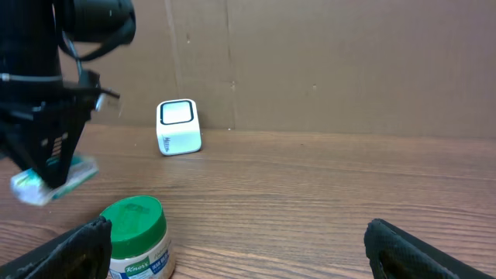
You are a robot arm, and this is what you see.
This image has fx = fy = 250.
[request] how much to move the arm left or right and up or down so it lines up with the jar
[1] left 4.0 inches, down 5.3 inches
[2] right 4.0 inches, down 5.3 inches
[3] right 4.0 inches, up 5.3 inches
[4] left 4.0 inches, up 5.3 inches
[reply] [1]
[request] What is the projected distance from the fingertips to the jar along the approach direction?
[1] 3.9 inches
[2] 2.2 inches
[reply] [1]
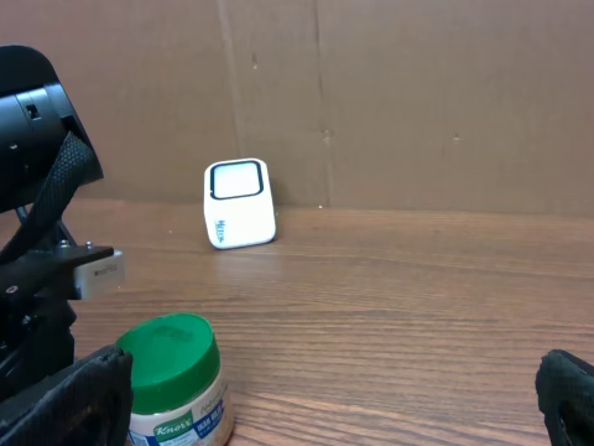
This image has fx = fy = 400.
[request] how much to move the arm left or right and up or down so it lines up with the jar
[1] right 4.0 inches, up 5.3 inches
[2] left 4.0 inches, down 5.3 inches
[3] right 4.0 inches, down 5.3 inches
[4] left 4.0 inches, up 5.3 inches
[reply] [2]
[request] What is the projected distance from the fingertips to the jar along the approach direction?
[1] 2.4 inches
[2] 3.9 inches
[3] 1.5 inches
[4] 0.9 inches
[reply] [2]
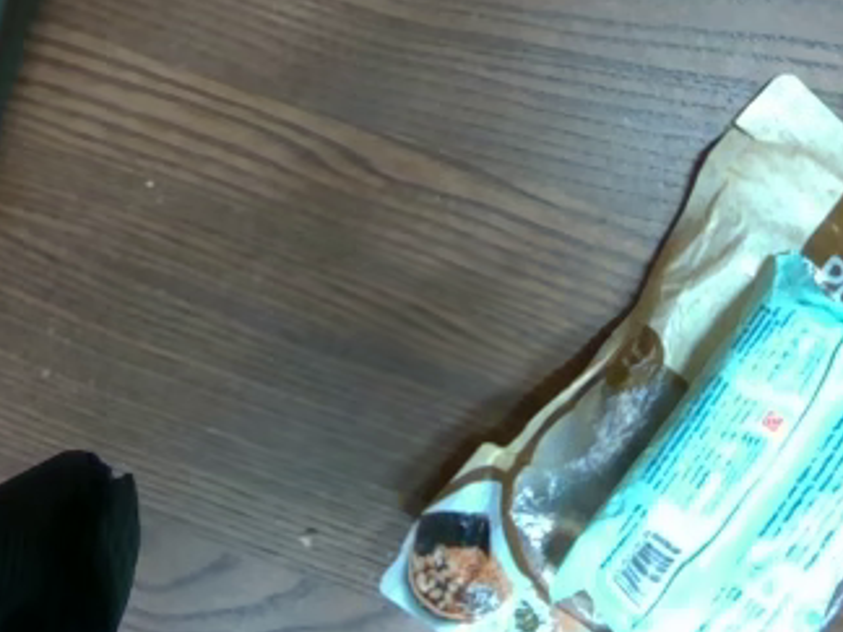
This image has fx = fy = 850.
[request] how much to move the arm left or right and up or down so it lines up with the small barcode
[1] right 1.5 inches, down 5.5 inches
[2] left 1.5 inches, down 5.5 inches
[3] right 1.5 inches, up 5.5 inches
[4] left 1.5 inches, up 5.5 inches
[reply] [1]
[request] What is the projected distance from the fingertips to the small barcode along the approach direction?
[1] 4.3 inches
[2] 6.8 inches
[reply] [1]
